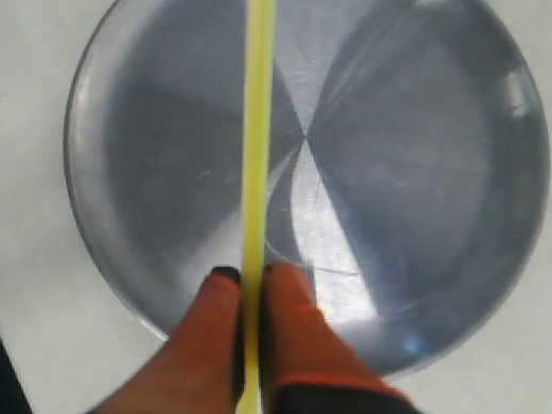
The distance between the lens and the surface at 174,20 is 11.5 inches.
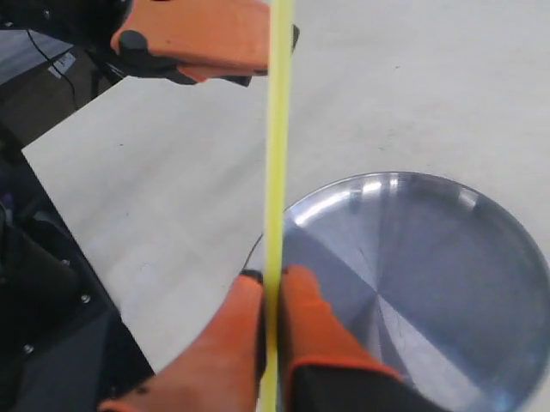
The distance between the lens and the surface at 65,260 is 20.1 inches.
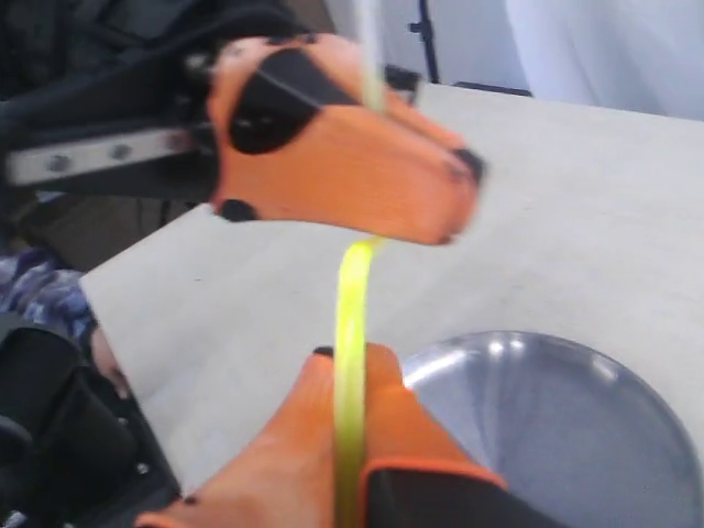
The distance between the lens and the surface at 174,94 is 6.5 inches.
